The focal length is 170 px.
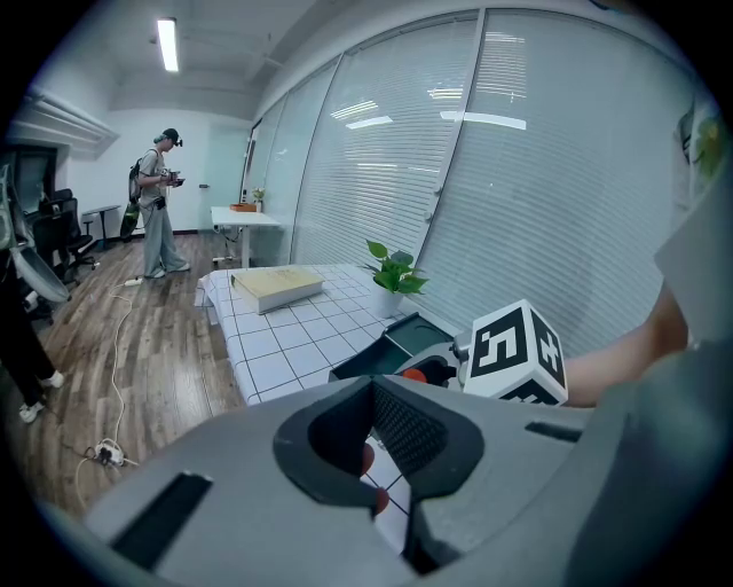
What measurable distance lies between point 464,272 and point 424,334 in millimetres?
340

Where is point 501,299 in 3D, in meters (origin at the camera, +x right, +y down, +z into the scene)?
(0.444, 0.023, 0.496)

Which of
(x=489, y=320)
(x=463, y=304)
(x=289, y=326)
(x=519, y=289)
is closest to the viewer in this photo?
(x=489, y=320)

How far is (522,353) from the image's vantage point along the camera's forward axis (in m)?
0.09

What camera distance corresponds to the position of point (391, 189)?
69.9cm

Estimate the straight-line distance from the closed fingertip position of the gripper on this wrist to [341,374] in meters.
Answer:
0.17

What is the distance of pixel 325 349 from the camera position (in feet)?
1.11

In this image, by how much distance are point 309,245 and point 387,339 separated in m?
1.07

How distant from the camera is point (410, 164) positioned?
61.7cm

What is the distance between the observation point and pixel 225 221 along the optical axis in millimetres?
1136

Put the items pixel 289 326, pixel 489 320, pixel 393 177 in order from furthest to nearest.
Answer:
pixel 393 177 > pixel 289 326 > pixel 489 320

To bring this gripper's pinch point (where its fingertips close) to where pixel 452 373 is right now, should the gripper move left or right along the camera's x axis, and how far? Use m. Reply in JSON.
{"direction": "right", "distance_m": 0.090}

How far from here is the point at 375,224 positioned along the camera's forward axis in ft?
2.58

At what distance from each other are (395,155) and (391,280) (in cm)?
62.6

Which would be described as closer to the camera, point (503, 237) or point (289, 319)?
point (289, 319)

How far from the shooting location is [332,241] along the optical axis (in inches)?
39.70

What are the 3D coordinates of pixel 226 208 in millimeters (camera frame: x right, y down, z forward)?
(-1834, -1098, 1733)

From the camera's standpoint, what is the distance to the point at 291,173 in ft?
4.17

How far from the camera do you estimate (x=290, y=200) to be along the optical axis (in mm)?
1308

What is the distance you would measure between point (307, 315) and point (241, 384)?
0.22 m

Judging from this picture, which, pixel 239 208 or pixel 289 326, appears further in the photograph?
pixel 239 208

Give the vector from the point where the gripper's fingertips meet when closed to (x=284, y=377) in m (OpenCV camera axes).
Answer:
(-0.144, 0.085, 0.140)

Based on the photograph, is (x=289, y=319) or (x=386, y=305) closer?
(x=289, y=319)

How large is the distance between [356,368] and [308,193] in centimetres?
127.0

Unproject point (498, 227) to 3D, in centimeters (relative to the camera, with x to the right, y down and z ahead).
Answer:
(42.6, -21.4, 46.7)

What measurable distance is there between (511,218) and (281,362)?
728mm

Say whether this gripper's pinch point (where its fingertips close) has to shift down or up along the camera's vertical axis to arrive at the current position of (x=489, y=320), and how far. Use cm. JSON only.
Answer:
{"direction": "up", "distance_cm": 2.8}
